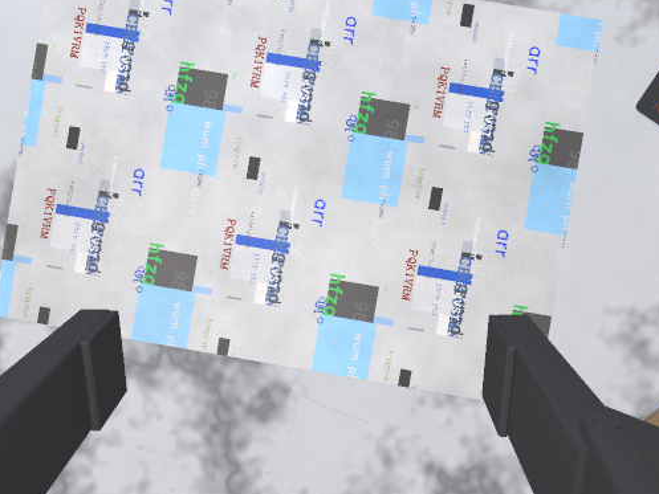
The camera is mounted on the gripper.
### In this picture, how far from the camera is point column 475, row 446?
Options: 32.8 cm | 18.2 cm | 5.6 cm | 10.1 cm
32.8 cm

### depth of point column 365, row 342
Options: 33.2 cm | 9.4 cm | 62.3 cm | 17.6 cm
33.2 cm

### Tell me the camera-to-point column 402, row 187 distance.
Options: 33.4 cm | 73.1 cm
33.4 cm

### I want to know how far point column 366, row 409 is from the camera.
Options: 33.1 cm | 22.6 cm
33.1 cm

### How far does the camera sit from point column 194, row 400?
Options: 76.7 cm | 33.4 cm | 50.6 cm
33.4 cm

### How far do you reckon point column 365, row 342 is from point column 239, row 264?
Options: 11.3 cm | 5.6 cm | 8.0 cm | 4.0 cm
8.0 cm

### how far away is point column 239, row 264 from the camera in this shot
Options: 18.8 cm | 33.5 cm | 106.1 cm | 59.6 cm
33.5 cm

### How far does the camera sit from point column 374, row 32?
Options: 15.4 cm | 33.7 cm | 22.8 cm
33.7 cm

